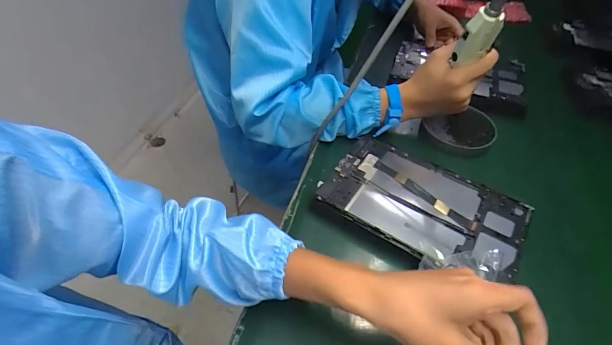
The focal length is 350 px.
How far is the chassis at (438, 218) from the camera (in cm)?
43.8
